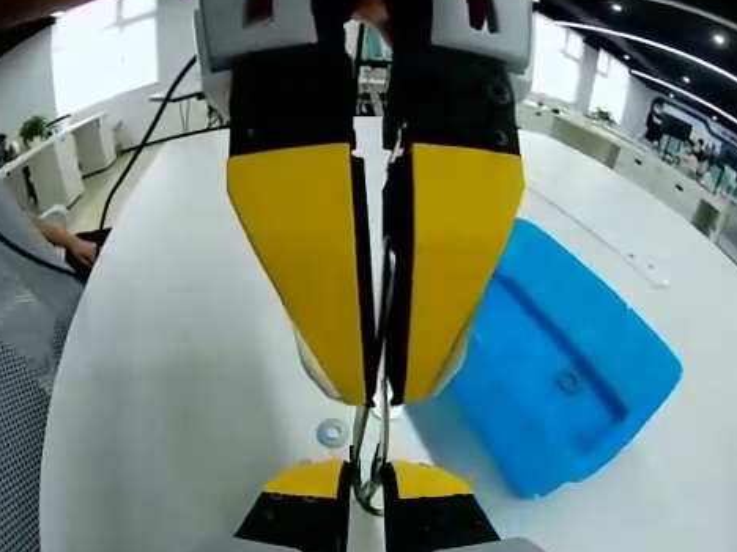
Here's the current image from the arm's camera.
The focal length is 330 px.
How far do you reckon the container at (x=569, y=384) is from the spot at (x=174, y=287) in centimeters? Roughly is fine. Answer: 29
